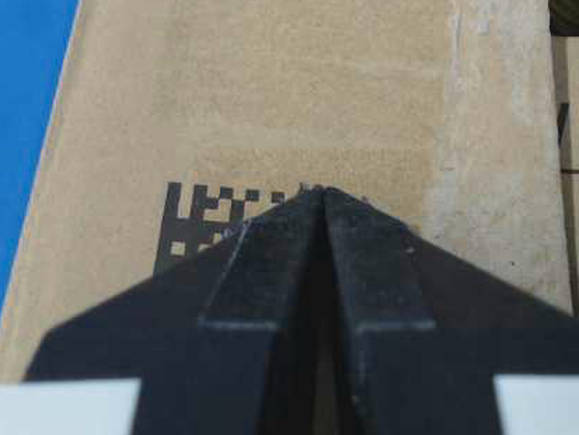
how far away is the spot at 261,170 from the camera in this shot
=> It's about 185 millimeters away.
Find a square code. Give the pixel, then the depth in mm.
=> 199,221, 180 millimeters
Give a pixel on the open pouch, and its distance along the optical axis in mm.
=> This photo doesn't show any open pouch.
